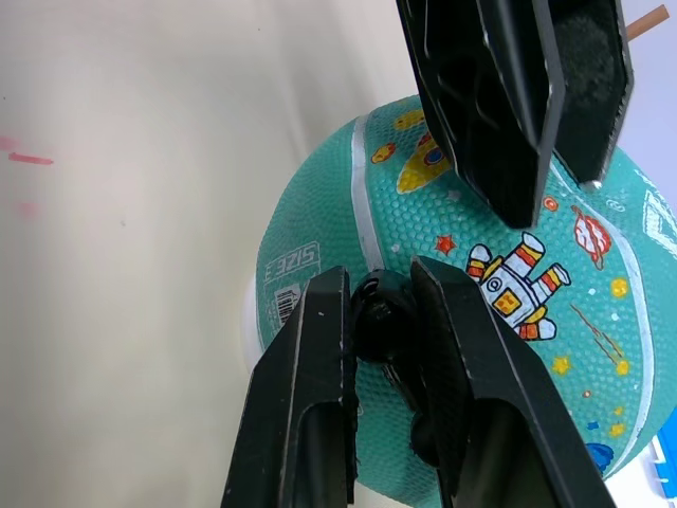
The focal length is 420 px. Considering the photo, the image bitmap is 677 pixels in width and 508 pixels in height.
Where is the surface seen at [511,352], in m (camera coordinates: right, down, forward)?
(0.027, 0.016, 0.065)

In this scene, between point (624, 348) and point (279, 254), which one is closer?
point (624, 348)

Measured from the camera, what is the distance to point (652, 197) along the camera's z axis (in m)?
0.122

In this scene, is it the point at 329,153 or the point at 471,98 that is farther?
the point at 329,153

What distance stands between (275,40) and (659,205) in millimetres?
306

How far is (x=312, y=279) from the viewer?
0.088 m

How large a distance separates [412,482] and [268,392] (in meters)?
0.068

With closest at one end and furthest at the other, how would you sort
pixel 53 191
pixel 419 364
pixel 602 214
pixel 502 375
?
pixel 502 375
pixel 419 364
pixel 602 214
pixel 53 191

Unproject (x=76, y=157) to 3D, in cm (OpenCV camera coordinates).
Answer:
(-12.6, -4.5, 19.5)

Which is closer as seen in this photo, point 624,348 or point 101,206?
point 624,348

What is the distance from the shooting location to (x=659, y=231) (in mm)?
117

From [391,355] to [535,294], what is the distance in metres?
0.039

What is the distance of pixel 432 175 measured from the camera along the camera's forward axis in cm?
10.9

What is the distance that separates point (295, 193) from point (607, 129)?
0.093m

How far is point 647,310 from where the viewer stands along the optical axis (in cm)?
10.4

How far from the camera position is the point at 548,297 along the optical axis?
3.86 inches

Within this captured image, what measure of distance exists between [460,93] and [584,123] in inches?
1.81

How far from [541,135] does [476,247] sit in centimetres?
3.0

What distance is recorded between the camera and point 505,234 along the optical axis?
10.0 centimetres

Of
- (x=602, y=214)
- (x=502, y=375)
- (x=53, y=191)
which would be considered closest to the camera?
(x=502, y=375)

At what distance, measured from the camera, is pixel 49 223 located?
17.6cm

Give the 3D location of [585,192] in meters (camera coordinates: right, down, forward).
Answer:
(0.068, -0.016, 0.113)

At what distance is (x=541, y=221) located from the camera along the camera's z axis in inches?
4.01
